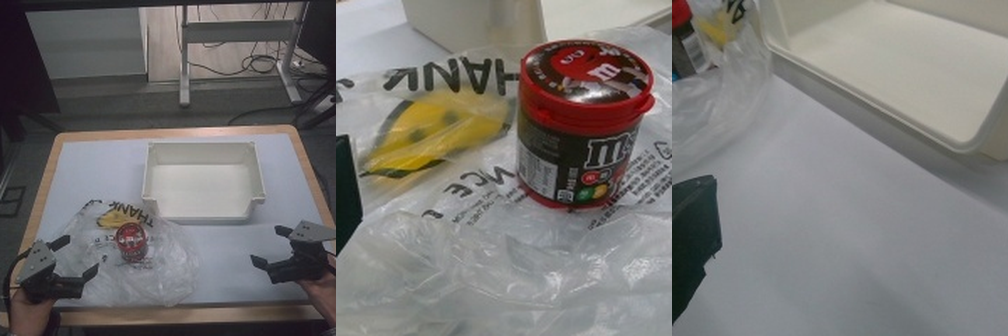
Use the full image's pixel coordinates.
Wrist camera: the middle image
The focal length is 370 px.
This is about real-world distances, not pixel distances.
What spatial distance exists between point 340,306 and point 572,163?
0.125 metres

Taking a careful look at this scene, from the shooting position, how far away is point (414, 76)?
0.747 ft

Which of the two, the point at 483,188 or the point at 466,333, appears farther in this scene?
the point at 483,188

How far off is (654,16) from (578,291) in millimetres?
310

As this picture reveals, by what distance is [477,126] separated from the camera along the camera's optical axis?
0.805ft

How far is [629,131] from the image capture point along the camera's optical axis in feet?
0.570

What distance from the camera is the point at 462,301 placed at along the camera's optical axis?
0.141m

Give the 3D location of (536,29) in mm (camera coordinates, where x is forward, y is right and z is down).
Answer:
(267, 24, -103)

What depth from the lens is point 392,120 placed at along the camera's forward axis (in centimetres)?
23.1

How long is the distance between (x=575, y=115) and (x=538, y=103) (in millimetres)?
19

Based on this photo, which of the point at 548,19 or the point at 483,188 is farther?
the point at 548,19

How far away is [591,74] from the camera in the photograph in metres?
0.170

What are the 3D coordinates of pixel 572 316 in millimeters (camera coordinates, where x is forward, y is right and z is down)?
(157, 29, 63)

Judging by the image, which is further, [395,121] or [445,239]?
[395,121]

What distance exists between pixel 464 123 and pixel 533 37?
0.089m

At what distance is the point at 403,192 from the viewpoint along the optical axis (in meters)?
0.214

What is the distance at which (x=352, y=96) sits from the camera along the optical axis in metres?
0.213

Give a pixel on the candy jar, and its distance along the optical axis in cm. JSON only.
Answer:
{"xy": [583, 121], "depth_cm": 16.3}
